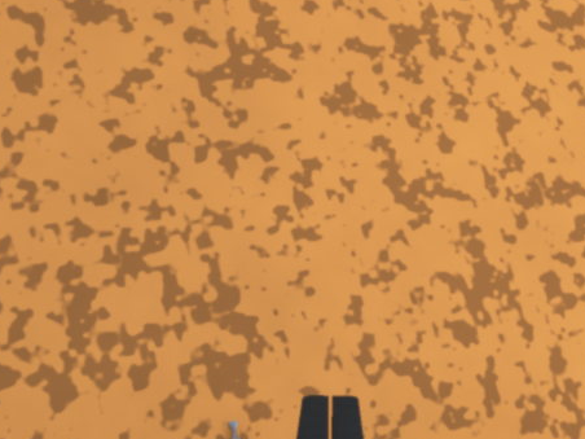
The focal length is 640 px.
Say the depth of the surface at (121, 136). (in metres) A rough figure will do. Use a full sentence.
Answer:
Looking through the camera, the surface at (121, 136) is about 0.30 m away.
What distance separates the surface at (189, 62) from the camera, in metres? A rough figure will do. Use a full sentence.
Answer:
Looking through the camera, the surface at (189, 62) is about 0.32 m away.
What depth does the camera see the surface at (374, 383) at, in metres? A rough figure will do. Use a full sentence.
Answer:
The picture puts the surface at (374, 383) at a depth of 0.28 m.
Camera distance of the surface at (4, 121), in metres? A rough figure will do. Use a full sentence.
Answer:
The camera sees the surface at (4, 121) at a depth of 0.30 m.
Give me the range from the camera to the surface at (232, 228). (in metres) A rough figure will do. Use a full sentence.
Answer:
The estimated depth of the surface at (232, 228) from the camera is 0.30 m.
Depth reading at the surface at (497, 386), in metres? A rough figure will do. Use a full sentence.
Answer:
The surface at (497, 386) has a depth from the camera of 0.29 m.
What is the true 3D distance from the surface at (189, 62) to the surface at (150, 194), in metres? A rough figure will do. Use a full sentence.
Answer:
The estimated distance from the surface at (150, 194) to the surface at (189, 62) is 0.07 m.
